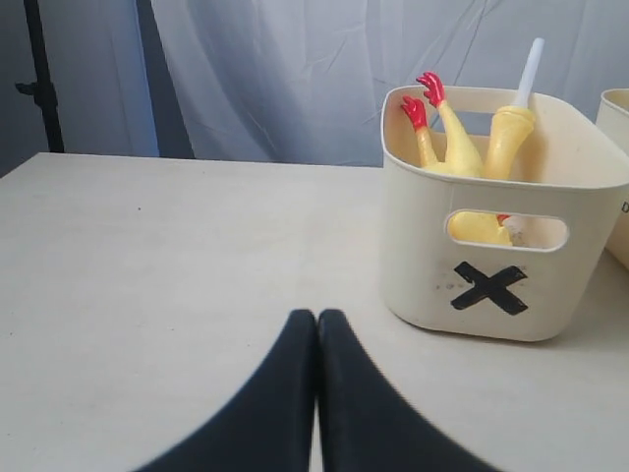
In this photo, of pixel [227, 120] and pixel [331, 217], the more distant one is pixel [227, 120].
The distance from the camera to pixel [125, 129] is 0.994 m.
Pixel [494, 104] lies at a distance from pixel [125, 129] of about 0.747 m.
For pixel [470, 382] versus pixel [494, 104], the deeper object is pixel [494, 104].
Of pixel [389, 328] and pixel [566, 25], the one with the larger depth is pixel [566, 25].
A string stretched from pixel [389, 328] to pixel [227, 120] would measure 0.632 m.
